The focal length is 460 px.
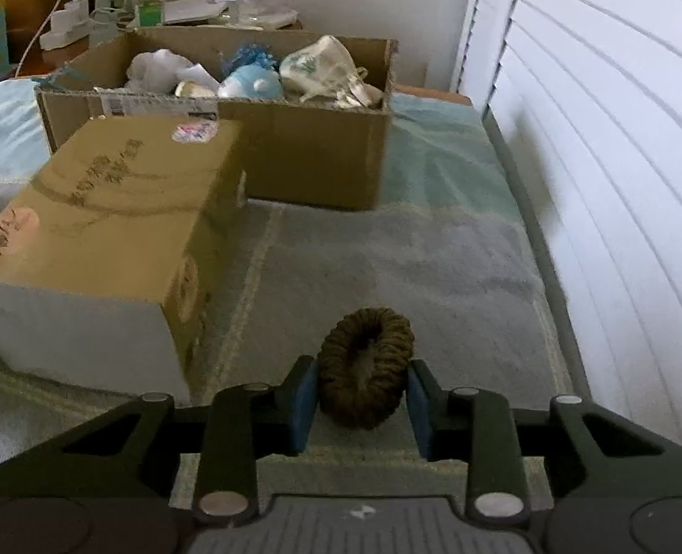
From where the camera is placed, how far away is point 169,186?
17.7 centimetres

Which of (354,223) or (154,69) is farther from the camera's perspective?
(154,69)

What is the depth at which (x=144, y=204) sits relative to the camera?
16.8cm

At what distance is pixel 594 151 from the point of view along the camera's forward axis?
22.3 centimetres

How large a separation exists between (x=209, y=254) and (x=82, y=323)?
63 millimetres

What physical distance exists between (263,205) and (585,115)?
0.199 m

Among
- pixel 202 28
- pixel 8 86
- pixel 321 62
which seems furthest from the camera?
pixel 8 86

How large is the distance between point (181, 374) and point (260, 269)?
0.083 m

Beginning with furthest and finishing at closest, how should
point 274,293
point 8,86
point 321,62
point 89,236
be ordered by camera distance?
point 8,86
point 321,62
point 274,293
point 89,236

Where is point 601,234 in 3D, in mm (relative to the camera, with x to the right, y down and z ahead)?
(133, -21, 212)

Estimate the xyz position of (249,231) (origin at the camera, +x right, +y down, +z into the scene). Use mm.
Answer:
(-50, -25, 252)

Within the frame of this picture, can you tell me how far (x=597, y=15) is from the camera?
0.215 meters

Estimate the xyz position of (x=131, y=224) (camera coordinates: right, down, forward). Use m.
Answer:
(-0.077, -0.019, 0.159)

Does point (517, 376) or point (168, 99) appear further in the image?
point (168, 99)

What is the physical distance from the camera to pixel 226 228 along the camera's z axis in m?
0.215

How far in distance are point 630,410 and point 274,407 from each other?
6.01 inches

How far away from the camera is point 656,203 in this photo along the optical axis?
0.163 metres

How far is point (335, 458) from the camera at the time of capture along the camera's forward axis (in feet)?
0.532

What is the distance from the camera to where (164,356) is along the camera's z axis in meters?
0.151

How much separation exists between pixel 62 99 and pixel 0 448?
202mm

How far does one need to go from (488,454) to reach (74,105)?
0.283 m

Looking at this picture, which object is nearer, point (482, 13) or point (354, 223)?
point (354, 223)

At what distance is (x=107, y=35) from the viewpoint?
69.2 centimetres
